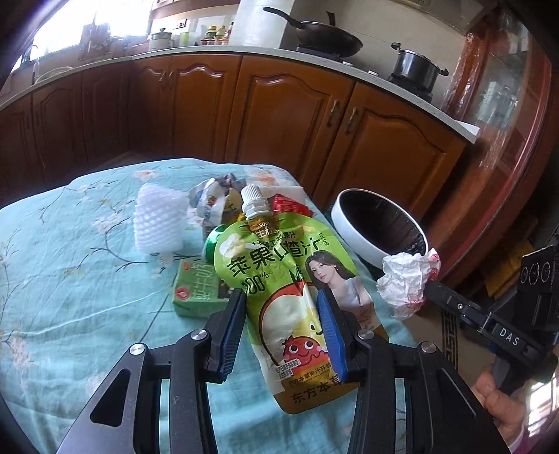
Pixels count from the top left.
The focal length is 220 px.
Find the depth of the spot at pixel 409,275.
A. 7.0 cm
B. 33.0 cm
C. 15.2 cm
C. 15.2 cm
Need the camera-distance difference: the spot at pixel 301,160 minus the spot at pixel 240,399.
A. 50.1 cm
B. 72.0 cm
B. 72.0 cm
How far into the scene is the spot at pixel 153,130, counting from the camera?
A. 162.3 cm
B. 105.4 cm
B. 105.4 cm
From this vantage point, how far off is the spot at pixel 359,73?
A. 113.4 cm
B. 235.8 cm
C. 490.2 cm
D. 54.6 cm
D. 54.6 cm
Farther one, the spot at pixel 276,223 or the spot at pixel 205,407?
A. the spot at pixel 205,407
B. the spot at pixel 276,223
B. the spot at pixel 276,223
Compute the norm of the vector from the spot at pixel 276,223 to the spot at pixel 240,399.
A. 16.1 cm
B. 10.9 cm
A. 16.1 cm
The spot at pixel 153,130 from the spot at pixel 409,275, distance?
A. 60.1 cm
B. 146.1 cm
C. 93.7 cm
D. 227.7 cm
B. 146.1 cm
